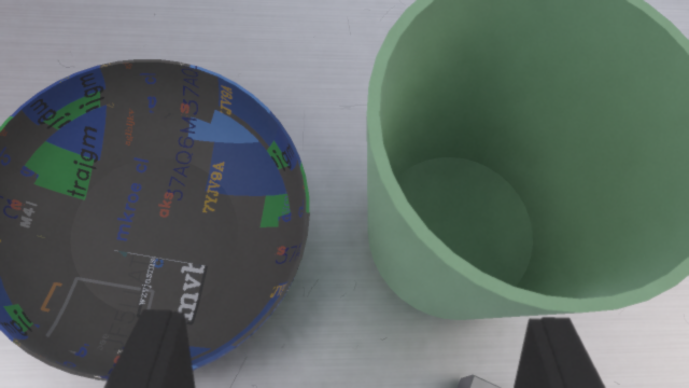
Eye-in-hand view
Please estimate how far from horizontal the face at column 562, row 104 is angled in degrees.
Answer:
about 82°
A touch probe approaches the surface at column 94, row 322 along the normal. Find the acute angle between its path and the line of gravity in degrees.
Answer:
about 29°
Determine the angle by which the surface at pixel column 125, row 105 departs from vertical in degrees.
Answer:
about 43°
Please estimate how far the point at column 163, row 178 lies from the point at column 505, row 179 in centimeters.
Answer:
about 13 centimetres
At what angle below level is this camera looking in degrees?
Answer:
about 69°
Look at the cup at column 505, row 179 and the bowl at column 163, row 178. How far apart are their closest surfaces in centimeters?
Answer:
about 2 centimetres
